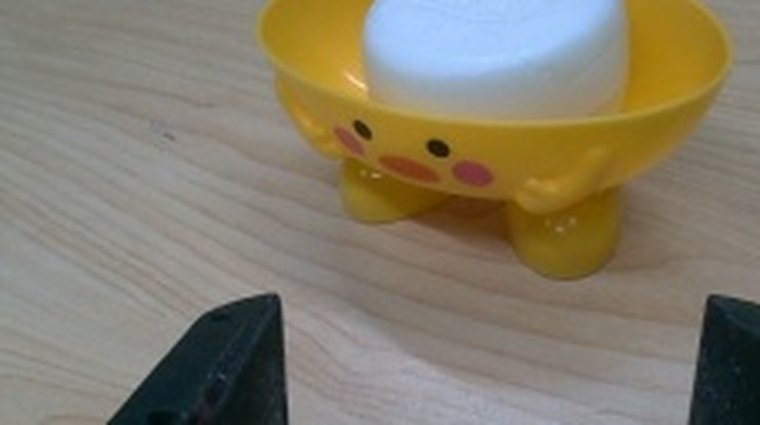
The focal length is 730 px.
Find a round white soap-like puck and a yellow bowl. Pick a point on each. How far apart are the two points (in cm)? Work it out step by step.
Round white soap-like puck: pixel (497, 28), depth ≈ 16.6 cm
Yellow bowl: pixel (554, 165), depth ≈ 16.2 cm
Gap across the image ≈ 3.5 cm
Depth gap = 16.6 - 16.2 = 0.4 cm
Total distance = sqrt(gap across the image^2 + depth gap^2) = sqrt(3.5^2 + 0.4^2) = 3.5 cm
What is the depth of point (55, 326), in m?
0.220
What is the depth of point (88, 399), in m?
0.200
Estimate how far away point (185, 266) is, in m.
0.227
